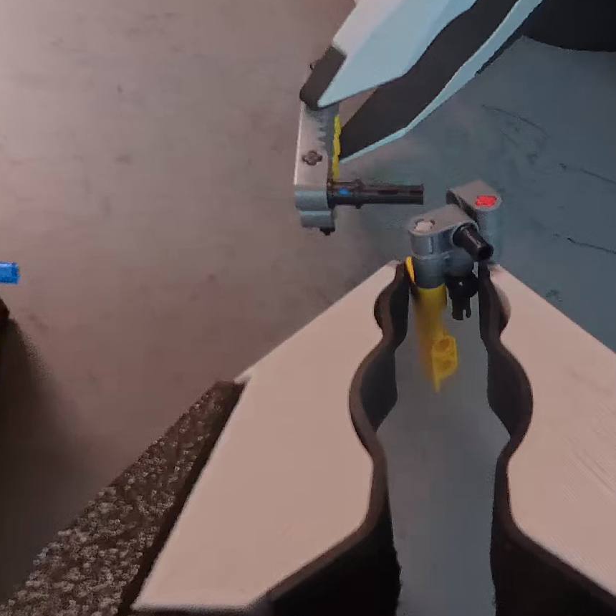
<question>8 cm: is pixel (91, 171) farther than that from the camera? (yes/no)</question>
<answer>Yes</answer>
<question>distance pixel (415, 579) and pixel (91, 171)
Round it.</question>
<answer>15 cm</answer>
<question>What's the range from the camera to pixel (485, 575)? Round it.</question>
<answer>15 cm</answer>
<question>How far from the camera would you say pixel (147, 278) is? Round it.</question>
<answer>18 cm</answer>
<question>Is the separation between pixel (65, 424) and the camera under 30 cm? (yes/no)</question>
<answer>Yes</answer>
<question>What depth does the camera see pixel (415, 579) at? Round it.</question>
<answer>15 cm</answer>
